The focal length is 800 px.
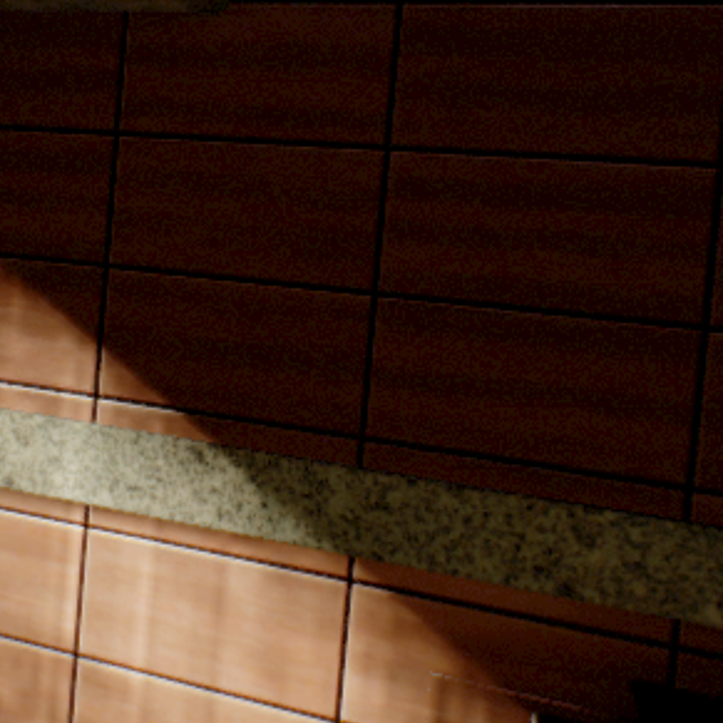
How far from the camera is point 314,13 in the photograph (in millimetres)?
2650

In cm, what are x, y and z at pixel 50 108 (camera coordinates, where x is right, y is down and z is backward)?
(-119, -97, -278)

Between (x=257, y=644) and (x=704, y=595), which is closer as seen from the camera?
(x=704, y=595)

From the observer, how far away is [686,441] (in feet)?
9.13

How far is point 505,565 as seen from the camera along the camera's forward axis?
2869 millimetres

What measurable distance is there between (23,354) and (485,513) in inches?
69.6

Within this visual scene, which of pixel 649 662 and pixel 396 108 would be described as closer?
pixel 396 108

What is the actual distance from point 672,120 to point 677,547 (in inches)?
52.0

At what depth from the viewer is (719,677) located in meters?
2.89

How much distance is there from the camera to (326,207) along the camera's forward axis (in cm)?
276

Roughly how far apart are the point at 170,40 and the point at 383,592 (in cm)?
209

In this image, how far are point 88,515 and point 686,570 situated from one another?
202 cm

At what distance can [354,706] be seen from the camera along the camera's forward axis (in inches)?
119

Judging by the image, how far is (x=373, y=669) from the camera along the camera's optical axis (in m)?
3.00

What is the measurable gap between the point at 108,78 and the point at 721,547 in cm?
255

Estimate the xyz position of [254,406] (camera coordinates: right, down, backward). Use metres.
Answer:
(-0.40, 0.15, -2.90)

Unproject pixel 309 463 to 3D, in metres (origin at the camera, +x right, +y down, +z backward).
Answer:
(-0.21, 0.34, -2.88)

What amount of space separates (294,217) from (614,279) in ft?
3.43

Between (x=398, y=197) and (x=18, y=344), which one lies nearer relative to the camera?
(x=398, y=197)

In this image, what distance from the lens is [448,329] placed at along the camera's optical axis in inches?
110

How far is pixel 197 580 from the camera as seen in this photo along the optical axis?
3.02m
